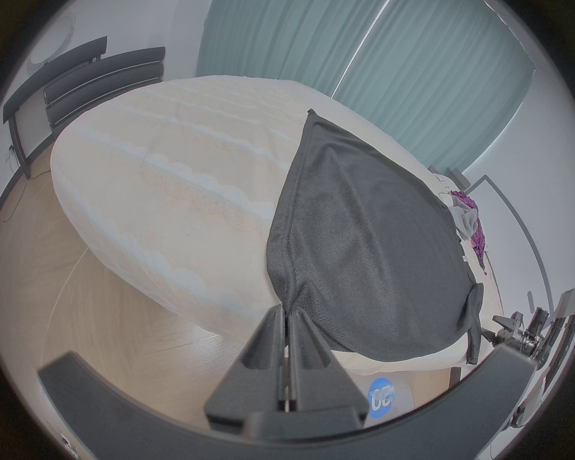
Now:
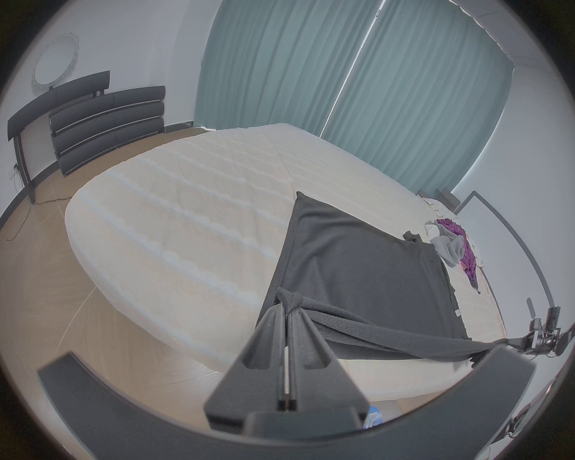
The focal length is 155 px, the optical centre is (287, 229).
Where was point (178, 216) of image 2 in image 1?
[174, 125]
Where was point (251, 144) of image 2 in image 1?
[259, 86]
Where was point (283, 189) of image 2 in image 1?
[298, 120]
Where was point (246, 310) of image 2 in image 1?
[257, 225]
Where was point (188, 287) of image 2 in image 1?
[174, 190]
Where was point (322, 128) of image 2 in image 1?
[333, 90]
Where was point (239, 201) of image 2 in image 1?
[248, 120]
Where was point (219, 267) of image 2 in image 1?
[221, 171]
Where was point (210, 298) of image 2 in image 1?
[203, 204]
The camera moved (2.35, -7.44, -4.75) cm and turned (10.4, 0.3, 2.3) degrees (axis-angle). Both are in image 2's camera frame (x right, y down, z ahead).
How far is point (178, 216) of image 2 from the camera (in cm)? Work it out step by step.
Same point in image 1: (174, 125)
Lens distortion: too large to triangulate
Depth by eye ≈ 21.0 cm
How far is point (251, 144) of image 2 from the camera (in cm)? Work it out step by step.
Same point in image 1: (259, 86)
Lens distortion: too large to triangulate
Depth by eye ≈ 52.7 cm
